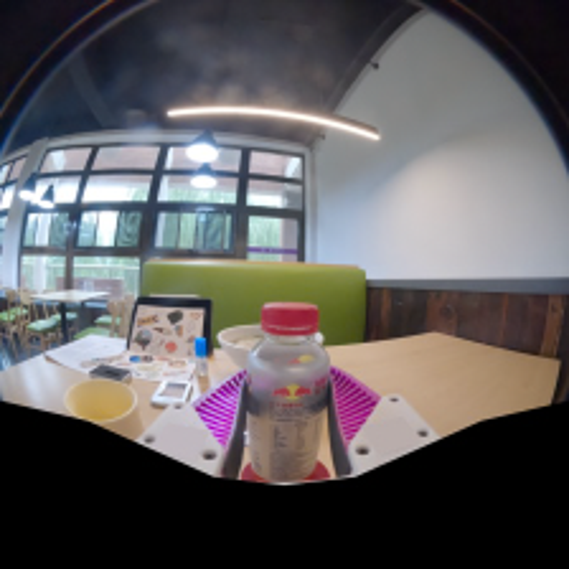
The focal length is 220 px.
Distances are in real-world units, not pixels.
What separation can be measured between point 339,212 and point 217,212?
1.662 m

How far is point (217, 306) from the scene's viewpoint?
44.00 inches

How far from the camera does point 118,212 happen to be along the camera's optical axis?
2.322 meters

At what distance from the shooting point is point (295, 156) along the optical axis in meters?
3.154

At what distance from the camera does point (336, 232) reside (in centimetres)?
240.4

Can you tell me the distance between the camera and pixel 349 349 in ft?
2.000

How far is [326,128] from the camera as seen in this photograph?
8.173ft

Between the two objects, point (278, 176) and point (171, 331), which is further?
point (278, 176)

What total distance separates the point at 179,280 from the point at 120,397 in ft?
3.325

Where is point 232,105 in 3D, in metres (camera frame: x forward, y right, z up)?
(0.848, -0.280, 0.931)

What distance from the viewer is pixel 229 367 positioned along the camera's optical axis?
480 millimetres

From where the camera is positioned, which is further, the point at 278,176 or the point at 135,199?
the point at 278,176

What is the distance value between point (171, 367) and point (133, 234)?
112.43 inches

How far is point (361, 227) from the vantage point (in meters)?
1.900

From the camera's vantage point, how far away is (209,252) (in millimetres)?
2876

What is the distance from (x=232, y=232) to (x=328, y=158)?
1648mm

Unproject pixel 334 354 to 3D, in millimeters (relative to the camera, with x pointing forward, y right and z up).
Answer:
(571, 130, -193)

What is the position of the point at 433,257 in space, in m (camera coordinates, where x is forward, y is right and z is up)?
(1.105, 0.877, 0.152)

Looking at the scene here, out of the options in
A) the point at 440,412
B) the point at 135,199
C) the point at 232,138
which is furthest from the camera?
the point at 232,138

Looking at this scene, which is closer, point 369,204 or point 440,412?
point 440,412

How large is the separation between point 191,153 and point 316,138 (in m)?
2.018

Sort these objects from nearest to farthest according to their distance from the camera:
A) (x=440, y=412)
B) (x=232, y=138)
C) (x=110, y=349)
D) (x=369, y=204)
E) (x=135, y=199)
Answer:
1. (x=440, y=412)
2. (x=110, y=349)
3. (x=369, y=204)
4. (x=135, y=199)
5. (x=232, y=138)

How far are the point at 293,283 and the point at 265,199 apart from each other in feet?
7.597
